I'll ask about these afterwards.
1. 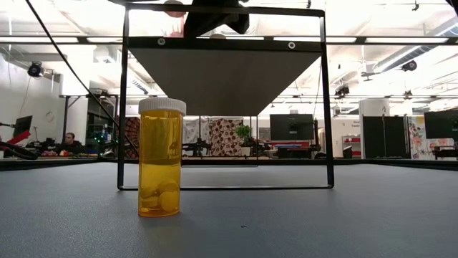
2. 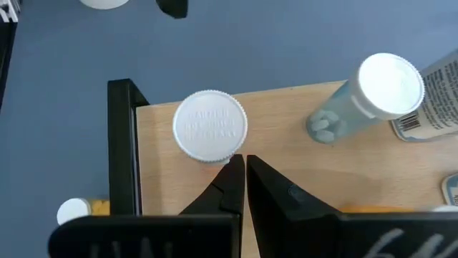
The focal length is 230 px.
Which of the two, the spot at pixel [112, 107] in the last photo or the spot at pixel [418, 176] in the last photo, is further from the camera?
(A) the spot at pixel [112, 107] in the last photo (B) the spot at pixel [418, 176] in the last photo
(B)
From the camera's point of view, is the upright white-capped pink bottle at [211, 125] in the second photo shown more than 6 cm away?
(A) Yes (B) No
(A)
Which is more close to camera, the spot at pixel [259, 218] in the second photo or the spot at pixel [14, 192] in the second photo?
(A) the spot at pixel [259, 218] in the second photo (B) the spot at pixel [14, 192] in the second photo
(A)
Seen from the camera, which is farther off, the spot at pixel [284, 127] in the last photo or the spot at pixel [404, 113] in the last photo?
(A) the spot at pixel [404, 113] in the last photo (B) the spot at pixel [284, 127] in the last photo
(B)
